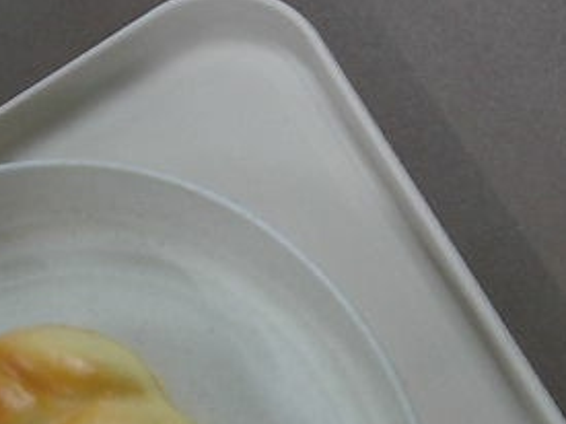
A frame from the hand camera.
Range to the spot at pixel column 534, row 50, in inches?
10.0 inches
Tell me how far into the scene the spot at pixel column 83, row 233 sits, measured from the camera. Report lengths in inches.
9.9 inches
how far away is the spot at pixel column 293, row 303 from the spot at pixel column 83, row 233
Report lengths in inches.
2.4 inches
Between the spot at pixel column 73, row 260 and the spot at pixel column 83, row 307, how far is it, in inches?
0.5 inches
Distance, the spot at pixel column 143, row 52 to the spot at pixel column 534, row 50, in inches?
4.3 inches
